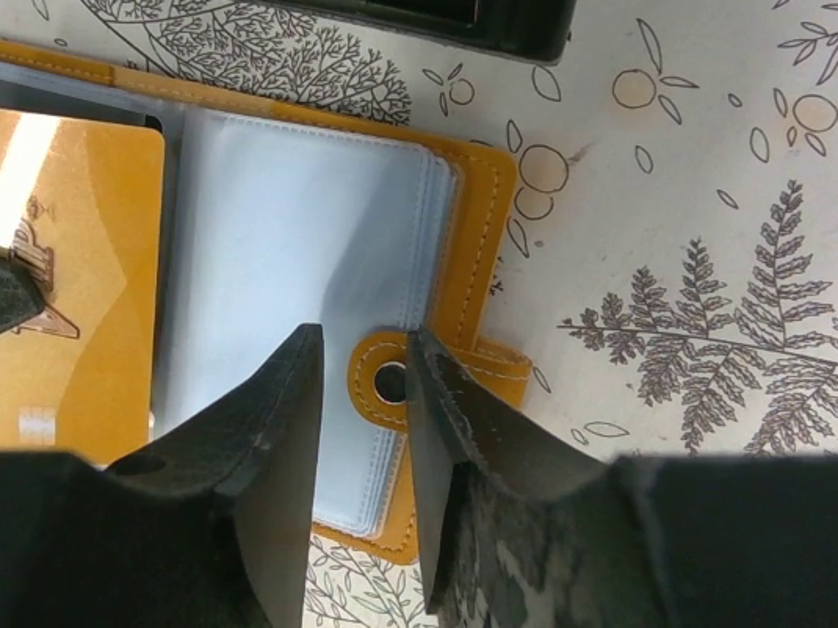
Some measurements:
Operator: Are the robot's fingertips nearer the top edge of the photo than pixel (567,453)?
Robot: yes
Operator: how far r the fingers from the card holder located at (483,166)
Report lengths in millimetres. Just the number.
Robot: 46
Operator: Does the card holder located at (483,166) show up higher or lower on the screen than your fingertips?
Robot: higher
